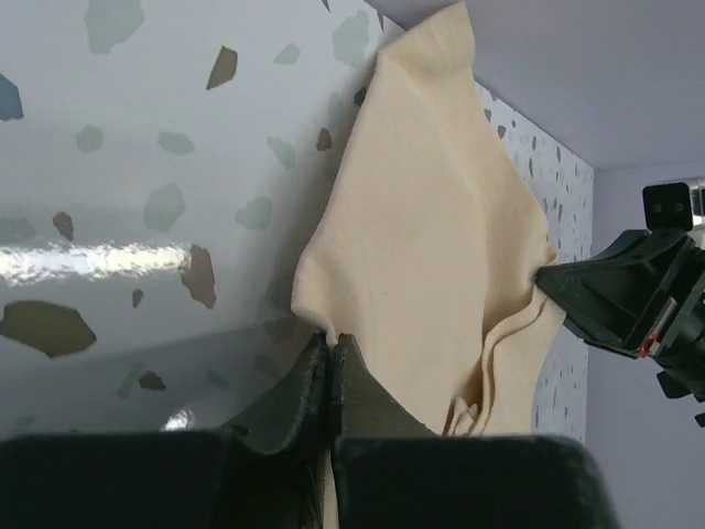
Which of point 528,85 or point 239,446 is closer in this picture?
point 239,446

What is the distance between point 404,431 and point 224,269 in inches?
3.60

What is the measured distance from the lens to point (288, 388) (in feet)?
0.313

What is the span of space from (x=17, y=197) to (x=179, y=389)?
68mm

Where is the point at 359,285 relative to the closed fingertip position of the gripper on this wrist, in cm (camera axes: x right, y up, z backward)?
(0.8, 1.7, -3.8)

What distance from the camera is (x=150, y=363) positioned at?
124 millimetres

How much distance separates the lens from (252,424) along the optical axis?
0.075 metres

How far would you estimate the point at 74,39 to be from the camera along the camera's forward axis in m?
0.106

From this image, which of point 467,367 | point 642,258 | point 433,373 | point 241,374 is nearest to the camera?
point 241,374

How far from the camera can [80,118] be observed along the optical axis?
0.353ft

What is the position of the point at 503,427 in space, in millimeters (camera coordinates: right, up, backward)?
(106, -117, -314)

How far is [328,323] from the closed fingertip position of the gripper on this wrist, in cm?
1.1

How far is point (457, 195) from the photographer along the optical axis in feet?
0.857

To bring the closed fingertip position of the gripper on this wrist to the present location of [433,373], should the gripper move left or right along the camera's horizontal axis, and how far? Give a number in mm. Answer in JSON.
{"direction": "right", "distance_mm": 51}

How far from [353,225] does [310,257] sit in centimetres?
3.2

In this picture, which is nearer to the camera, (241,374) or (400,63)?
(241,374)

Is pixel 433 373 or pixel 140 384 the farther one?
pixel 433 373

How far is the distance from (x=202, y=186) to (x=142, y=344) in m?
0.051

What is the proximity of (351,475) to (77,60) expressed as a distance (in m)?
0.123

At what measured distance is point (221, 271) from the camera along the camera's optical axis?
0.466 ft

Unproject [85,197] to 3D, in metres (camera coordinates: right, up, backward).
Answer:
(-0.070, 0.018, -0.109)

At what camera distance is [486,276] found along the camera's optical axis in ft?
0.971

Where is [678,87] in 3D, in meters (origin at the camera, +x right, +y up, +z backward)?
(0.244, 0.138, -0.325)

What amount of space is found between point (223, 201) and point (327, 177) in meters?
0.053

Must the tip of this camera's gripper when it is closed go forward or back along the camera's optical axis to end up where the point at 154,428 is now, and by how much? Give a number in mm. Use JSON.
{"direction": "back", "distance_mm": 22}

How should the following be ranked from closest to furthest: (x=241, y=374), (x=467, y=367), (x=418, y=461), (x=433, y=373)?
(x=418, y=461) → (x=241, y=374) → (x=433, y=373) → (x=467, y=367)

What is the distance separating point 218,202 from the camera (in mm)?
140
